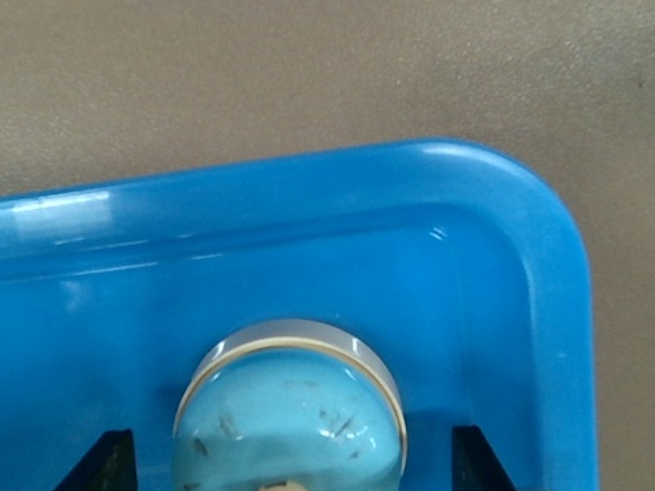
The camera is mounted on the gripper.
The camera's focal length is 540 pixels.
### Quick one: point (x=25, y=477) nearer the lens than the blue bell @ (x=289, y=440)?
no

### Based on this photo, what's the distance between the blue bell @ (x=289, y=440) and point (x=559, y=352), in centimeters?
6.6 cm

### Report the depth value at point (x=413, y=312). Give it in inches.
5.9 in

